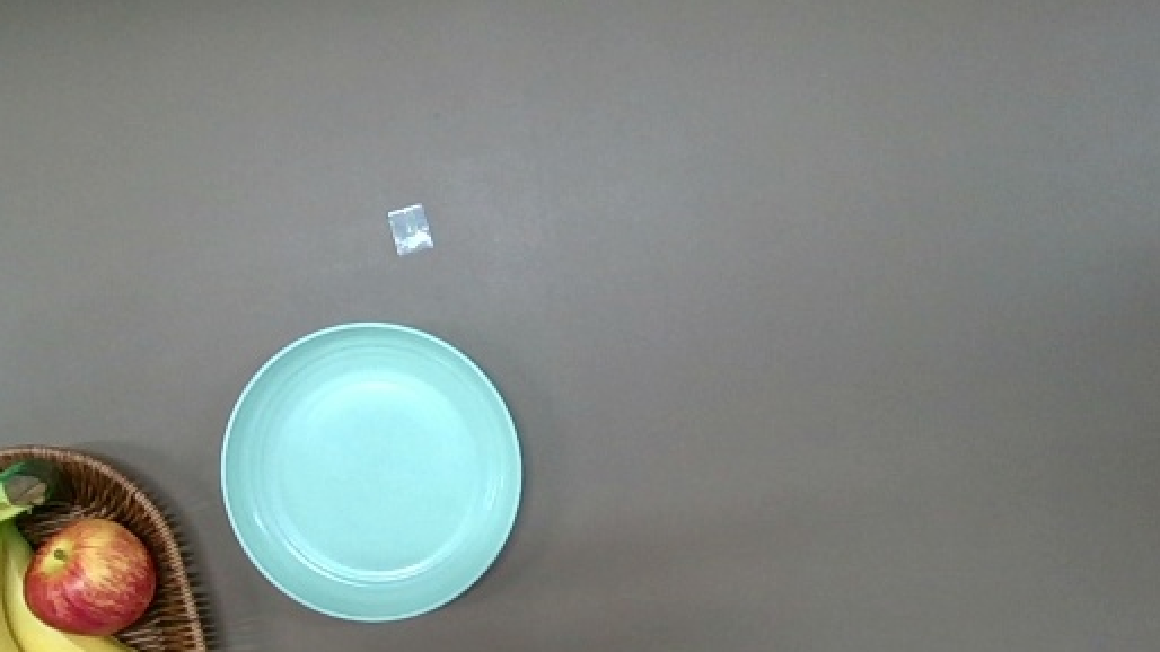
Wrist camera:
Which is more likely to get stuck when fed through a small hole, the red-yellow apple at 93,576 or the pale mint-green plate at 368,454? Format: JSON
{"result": "the pale mint-green plate"}
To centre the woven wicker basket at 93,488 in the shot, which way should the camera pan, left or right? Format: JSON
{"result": "left"}
